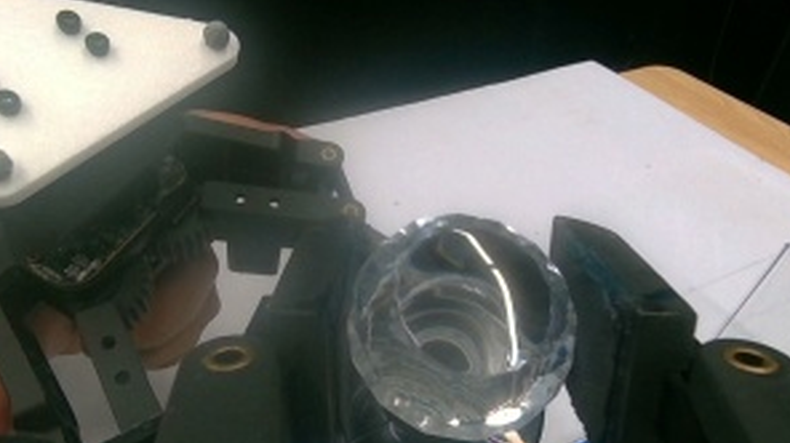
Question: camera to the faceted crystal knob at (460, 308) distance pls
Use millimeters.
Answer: roughly 91 mm

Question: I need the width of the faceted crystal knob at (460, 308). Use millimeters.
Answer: roughly 34 mm

